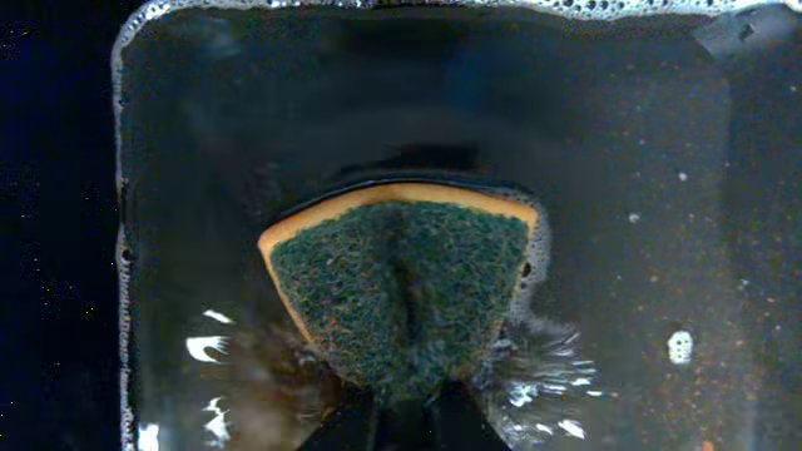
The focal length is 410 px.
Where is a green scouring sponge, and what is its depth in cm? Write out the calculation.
Position in the image: (394, 261)
Opposite edges: (302, 332), (535, 225)
Size in pixels = √((535 - 302)² + (332 - 225)²) = 256 px
Real size ≈ 5.0 cm
Distance = focal length · real size / size in pixels = 410 · 5.0 / 256 = 8.0 cm
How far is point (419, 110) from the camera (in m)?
0.09
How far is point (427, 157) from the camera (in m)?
0.09
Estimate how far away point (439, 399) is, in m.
0.07
